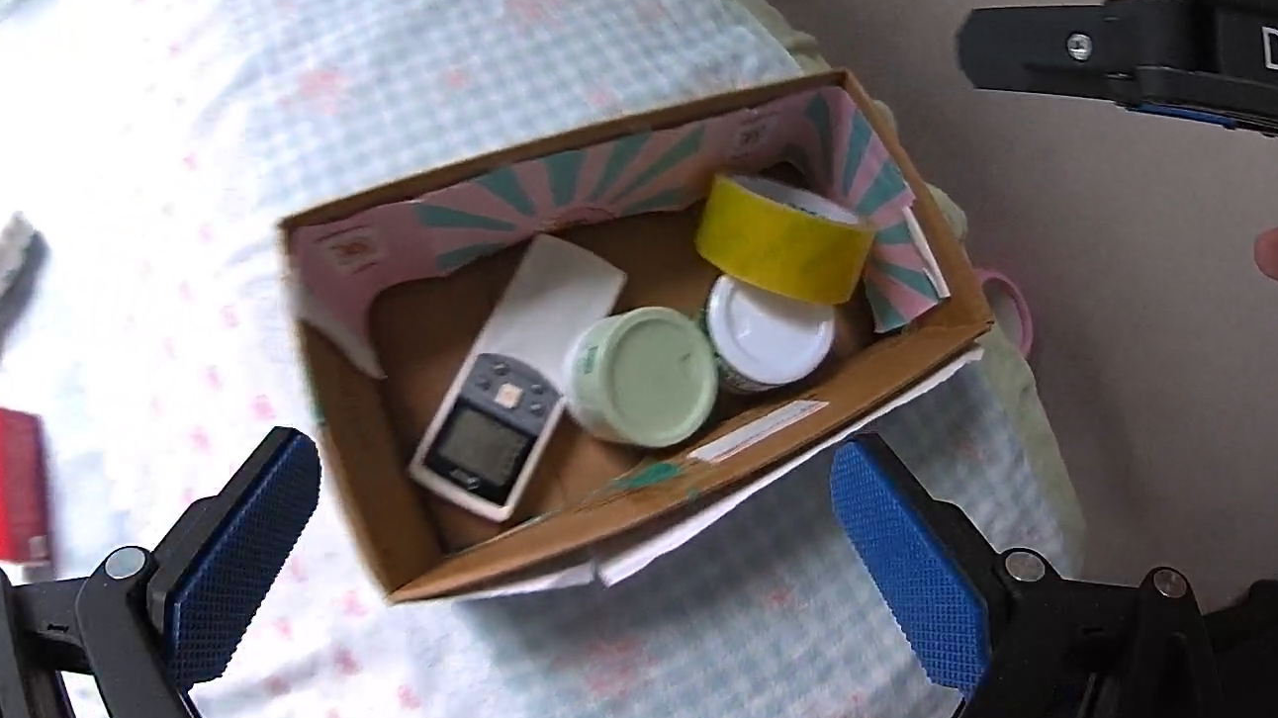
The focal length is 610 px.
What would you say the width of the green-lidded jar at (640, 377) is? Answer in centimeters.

~7.6 centimeters

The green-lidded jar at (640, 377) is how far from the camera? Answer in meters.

~0.288 meters

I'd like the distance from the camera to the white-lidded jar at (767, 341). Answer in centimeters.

~29.8 centimeters

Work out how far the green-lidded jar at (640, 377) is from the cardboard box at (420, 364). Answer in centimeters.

~12.2 centimeters

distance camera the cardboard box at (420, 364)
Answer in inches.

~12.8 inches

